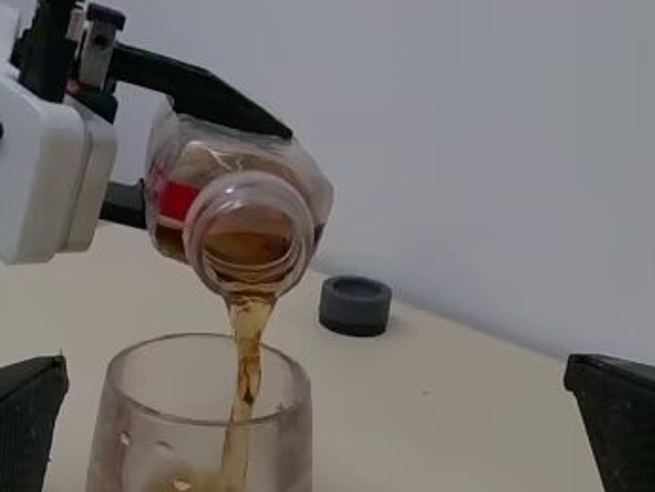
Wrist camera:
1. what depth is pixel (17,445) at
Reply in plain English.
Roughly 77 millimetres from the viewpoint.
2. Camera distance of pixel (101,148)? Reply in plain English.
The camera is 208 millimetres from pixel (101,148).
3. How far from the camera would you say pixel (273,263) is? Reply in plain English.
Its depth is about 206 millimetres.
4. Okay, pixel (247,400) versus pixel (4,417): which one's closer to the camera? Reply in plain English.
Pixel (4,417) is closest.
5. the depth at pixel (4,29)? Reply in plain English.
About 224 millimetres from the camera.
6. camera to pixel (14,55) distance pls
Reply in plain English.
It's roughly 217 millimetres from the lens.
